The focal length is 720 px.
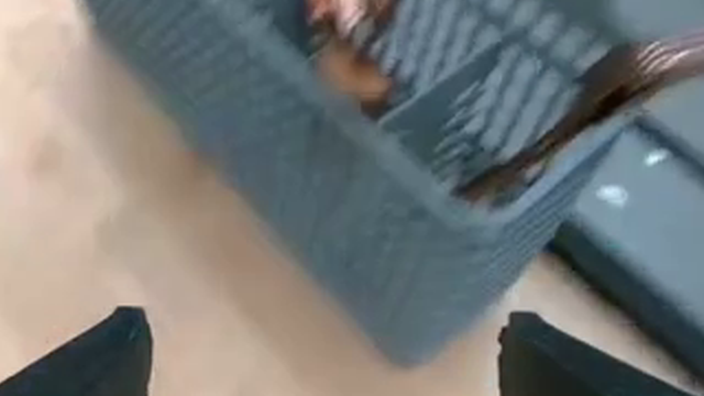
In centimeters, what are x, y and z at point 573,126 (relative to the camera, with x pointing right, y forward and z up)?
(8.0, 27.4, 2.6)

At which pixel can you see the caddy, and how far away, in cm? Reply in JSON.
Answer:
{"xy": [388, 163], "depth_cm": 27.9}

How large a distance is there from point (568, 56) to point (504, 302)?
0.453 ft

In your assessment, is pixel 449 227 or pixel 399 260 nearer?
pixel 449 227

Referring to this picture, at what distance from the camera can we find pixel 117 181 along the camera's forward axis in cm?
39.3

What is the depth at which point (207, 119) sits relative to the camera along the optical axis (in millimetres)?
382

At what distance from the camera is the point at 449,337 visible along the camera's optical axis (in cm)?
34.5

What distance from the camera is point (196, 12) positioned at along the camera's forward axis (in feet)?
1.078

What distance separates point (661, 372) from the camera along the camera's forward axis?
14.67 inches

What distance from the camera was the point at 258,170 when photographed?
1.210 feet

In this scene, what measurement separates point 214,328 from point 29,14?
275mm

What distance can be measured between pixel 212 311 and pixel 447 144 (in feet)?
0.477

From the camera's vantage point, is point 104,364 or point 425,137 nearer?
point 104,364

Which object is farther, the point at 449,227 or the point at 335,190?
the point at 335,190

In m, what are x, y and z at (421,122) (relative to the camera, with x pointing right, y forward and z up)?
(0.028, 0.312, 0.032)

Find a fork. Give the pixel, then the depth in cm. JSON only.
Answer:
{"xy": [654, 64], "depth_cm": 26.2}

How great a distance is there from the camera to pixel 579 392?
0.085 meters

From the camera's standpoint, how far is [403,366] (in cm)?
35.2

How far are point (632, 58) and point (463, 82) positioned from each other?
0.073m
